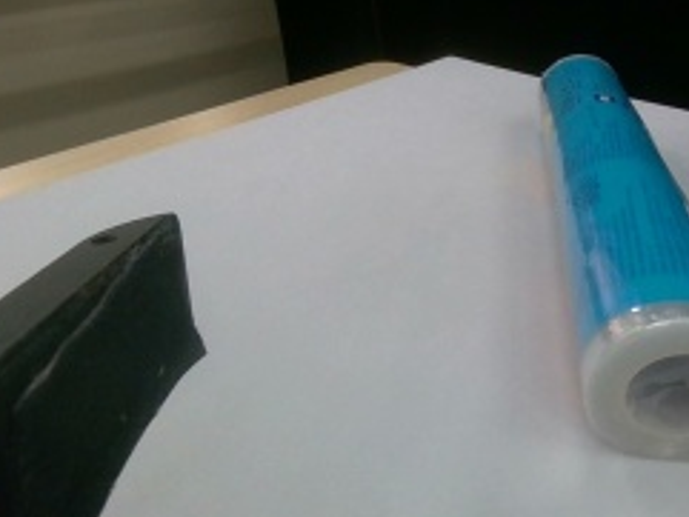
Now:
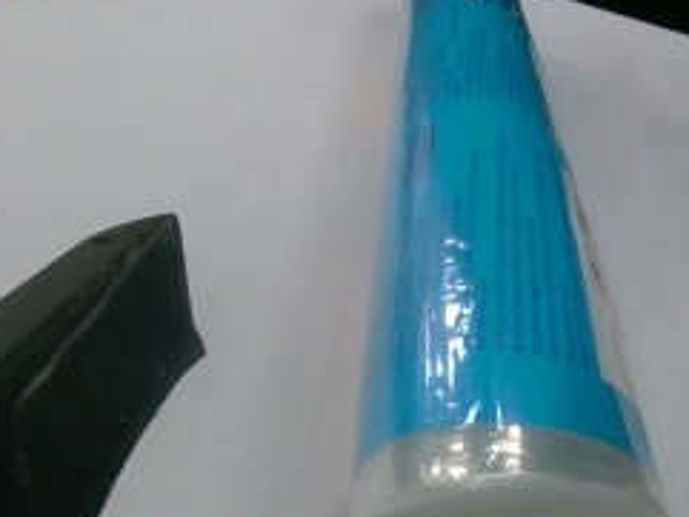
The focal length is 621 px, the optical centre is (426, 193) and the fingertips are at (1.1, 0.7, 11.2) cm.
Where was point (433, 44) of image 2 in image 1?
[580, 132]
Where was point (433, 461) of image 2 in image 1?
[625, 328]
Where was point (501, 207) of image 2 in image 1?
[650, 213]
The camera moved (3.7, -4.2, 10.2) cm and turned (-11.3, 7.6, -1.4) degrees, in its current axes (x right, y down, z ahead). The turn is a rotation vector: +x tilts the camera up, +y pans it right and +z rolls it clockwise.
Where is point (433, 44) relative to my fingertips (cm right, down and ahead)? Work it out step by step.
Same point in image 1: (580, 132)
Lens distortion: small
Corrected for the turn = (580, 132) rotated by (11.3, -7.6, 1.4) degrees = (502, 10)
Disparity in x = 502 - 433 = 69 px
Pixels from centre = 502 - 426 = 76 px
Depth = (focal length × move right - pixels from centre × move ahead) / disparity = (621 × 3.7 - 76 × 10.2) / 69 = (2297.7 - 775.2) / 69 = 1522.5 / 69 = 22.1 cm
Right of the camera = (x - centre x) × depth / focal length = (433 - 426) × 22.1 / 621 = 0.2 cm
Down from the camera = (y - centre y) × depth / focal length = (44 - 193) × 22.1 / 621 = -5.3 cm
Offset = (right, down, depth) - fingertips = (0.2, -5.3, 22.1) - (1.1, 0.7, 11.2) = (-0.9, -6.0, 10.9) cm
Is that point where the fingertips would close? no
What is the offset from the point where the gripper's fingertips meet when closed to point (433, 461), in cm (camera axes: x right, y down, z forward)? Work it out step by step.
Same point in image 1: (625, 328)
Lens distortion: small
Corrected for the turn = (625, 328) rotated by (11.3, -7.6, 1.4) degrees = (532, 205)
Disparity in y = 205 - 461 = -256 px
Pixels from centre = 205 - 193 = 12 px
Depth = (focal length × move down - pixels from centre × move ahead) / disparity = (621 × (-4.2) - 12 × 10.2) / (-256) = (-2608.2 - 122.4) / (-256) = -2730.6 / (-256) = 10.7 cm
Right of the camera = (x - centre x) × depth / focal length = (433 - 426) × 10.7 / 621 = 0.1 cm
Down from the camera = (y - centre y) × depth / focal length = (461 - 193) × 10.7 / 621 = 4.6 cm
Offset = (right, down, depth) - fingertips = (0.1, 4.6, 10.7) - (1.1, 0.7, 11.2) = (-1.0, 3.9, -0.5) cm
Is that point where the fingertips would close? no
